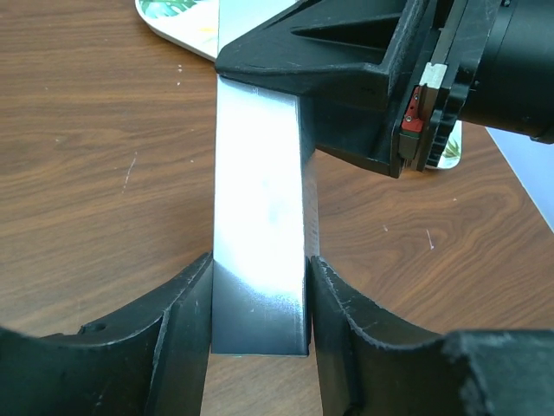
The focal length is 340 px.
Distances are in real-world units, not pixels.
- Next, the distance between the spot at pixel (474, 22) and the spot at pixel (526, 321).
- approx. 16.5 inches
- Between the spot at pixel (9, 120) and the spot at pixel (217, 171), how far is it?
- approx. 10.6 inches
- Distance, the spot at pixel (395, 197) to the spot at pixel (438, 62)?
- approx. 12.0 inches
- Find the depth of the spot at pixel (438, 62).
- approx. 4.6 inches
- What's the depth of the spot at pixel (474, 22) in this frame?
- approx. 4.4 inches
